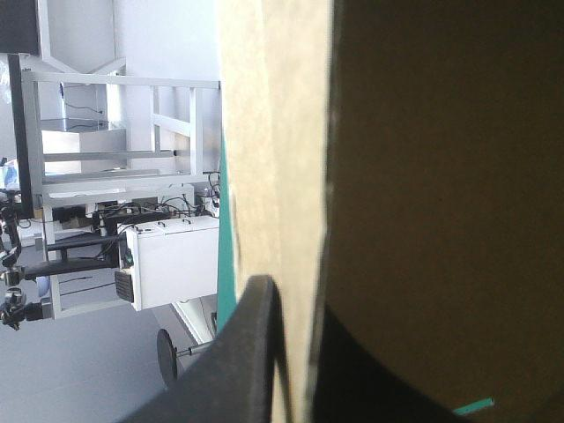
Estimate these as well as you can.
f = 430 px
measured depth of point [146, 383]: 3058 millimetres
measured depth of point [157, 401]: 64 millimetres
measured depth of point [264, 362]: 76 millimetres
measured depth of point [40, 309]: 2841 millimetres
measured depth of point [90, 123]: 3887 millimetres
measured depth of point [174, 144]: 3168 millimetres
